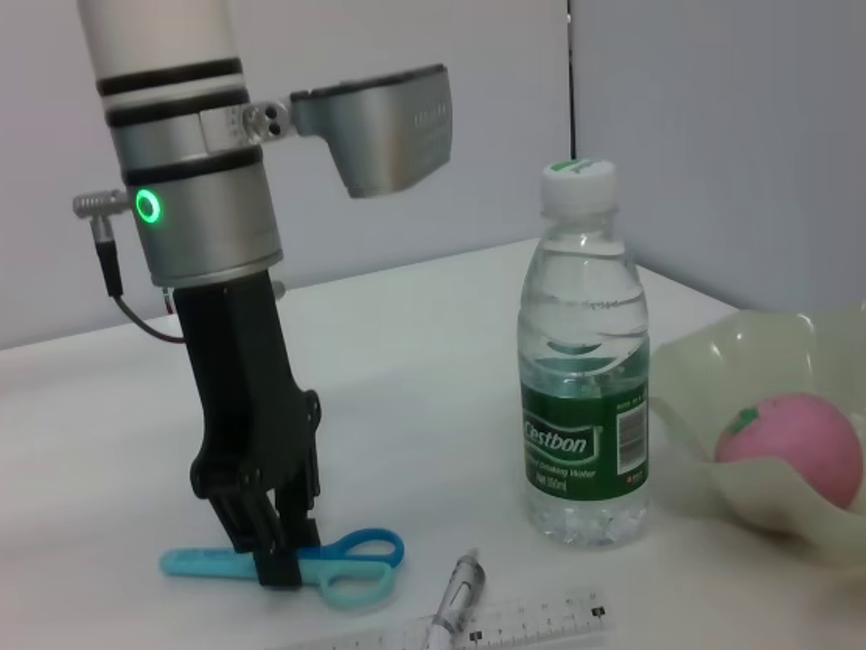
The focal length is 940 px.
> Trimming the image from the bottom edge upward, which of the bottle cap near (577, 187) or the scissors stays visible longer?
The bottle cap.
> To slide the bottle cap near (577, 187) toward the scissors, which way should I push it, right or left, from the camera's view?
Left.
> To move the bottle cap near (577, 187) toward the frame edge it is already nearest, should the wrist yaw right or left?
Left.
